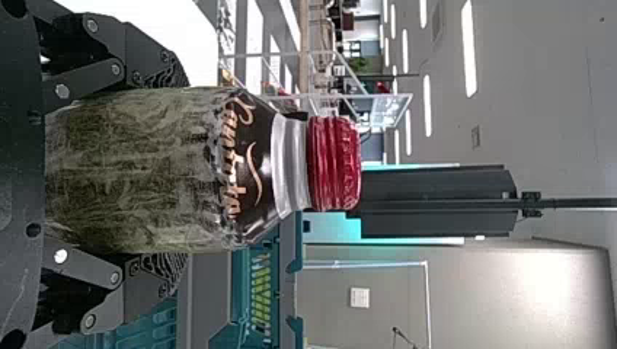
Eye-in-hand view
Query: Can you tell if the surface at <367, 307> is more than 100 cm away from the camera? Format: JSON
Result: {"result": true}
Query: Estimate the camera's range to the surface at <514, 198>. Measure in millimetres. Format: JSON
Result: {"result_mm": 1400}
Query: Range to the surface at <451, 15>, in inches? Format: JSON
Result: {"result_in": 198.3}
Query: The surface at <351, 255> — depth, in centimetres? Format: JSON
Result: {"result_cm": 223.2}
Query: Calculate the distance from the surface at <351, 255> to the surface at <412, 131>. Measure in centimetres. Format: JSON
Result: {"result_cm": 494.5}
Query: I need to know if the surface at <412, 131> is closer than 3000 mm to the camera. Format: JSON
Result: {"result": false}
